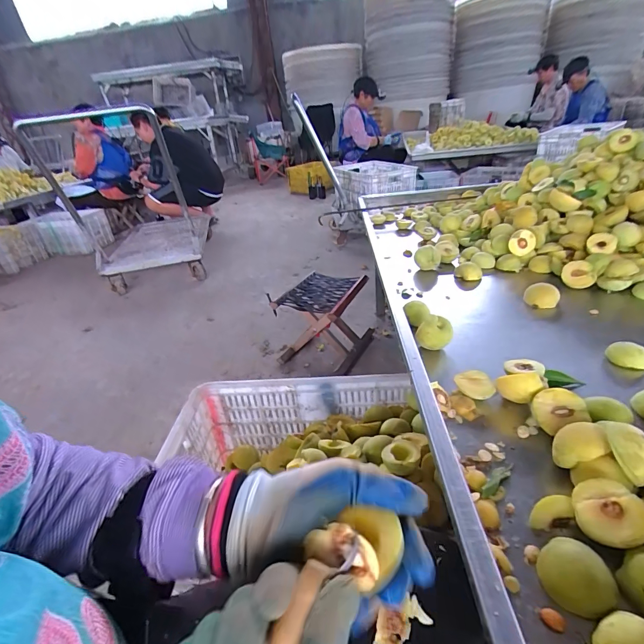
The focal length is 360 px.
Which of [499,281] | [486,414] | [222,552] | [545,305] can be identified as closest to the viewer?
[222,552]

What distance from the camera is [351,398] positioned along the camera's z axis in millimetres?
727

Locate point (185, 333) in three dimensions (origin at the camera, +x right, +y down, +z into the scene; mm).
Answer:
(-556, 45, 1481)

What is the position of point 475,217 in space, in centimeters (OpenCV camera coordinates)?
(42.3, -28.9, 100.3)

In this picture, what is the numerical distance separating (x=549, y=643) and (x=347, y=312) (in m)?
1.19

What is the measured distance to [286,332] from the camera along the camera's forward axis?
1.37 meters

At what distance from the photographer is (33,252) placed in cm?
230.1

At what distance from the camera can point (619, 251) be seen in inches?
29.90

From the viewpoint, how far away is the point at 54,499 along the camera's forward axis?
0.855 ft

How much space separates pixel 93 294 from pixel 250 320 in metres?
0.98

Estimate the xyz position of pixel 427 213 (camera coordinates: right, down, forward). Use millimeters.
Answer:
(347, -356, 1192)

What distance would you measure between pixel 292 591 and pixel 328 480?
6.3 centimetres

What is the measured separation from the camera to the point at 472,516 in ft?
1.02

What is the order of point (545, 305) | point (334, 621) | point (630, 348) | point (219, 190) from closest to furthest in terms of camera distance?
point (334, 621)
point (630, 348)
point (545, 305)
point (219, 190)

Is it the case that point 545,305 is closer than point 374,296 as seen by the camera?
Yes

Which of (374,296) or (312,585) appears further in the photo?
(374,296)

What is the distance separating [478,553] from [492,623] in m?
0.04

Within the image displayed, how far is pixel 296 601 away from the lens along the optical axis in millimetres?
190

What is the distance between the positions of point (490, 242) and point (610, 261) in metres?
0.24

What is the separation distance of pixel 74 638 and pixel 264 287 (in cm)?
157.5

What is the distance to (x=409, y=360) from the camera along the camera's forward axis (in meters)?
0.50

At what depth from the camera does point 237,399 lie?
75.1 cm

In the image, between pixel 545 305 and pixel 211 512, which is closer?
pixel 211 512
